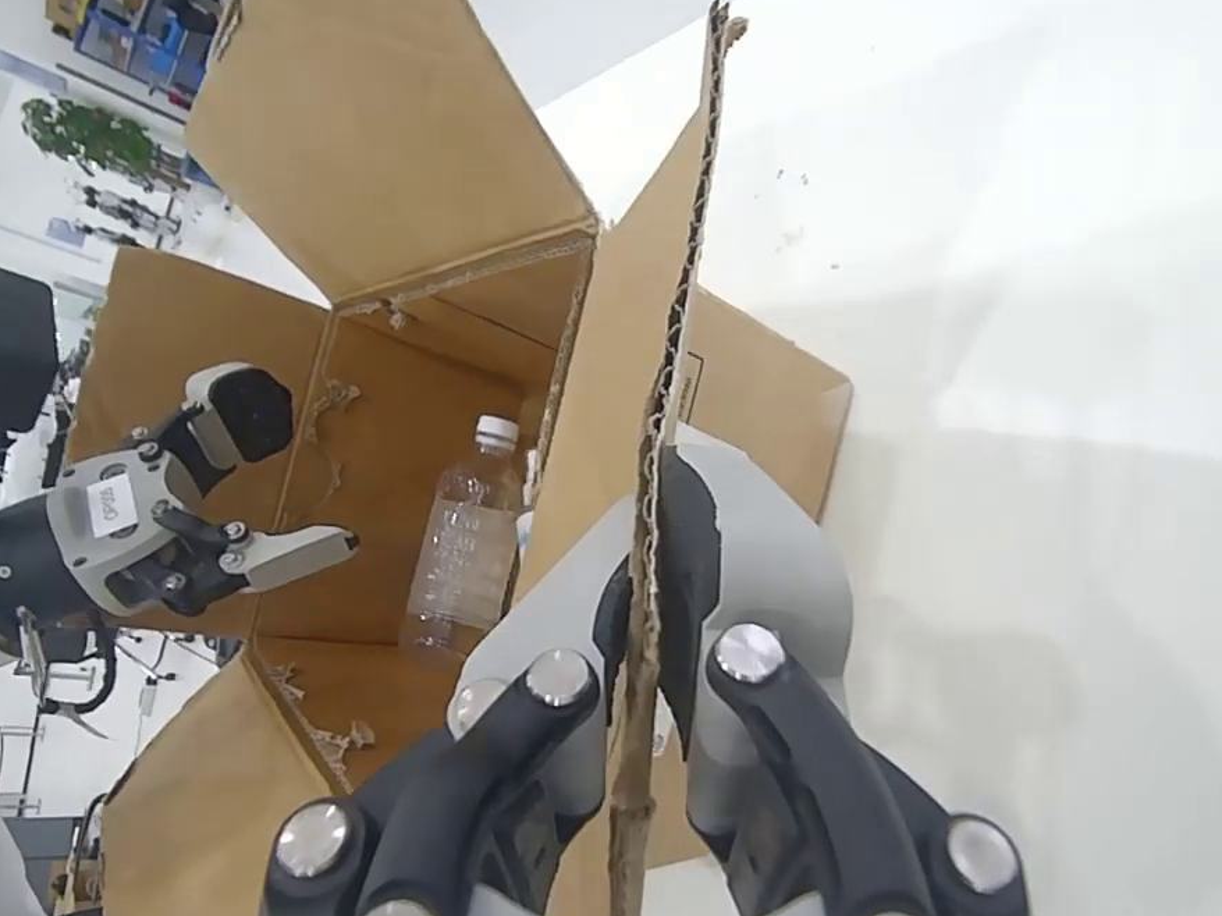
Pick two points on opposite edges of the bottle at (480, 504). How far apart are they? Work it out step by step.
Physical size ≈ 16.5 cm
Opposite edges: (441, 658), (503, 419)
Size in pixels = sqrt((503 - 441)^2 + (658 - 419)^2) = 247 px
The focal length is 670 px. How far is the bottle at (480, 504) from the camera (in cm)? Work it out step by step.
Distance from the camera = focal length * physical size / size in pixels = 670 * 16.5 / 247 = 44.8 cm
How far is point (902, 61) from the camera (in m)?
0.327
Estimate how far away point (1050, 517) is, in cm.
24.4
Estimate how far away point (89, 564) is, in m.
0.271
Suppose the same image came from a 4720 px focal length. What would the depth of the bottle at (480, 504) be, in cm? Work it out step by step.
Distance from the camera = focal length * physical size / size in pixels = 4720 * 16.5 / 247 = 315.3 cm
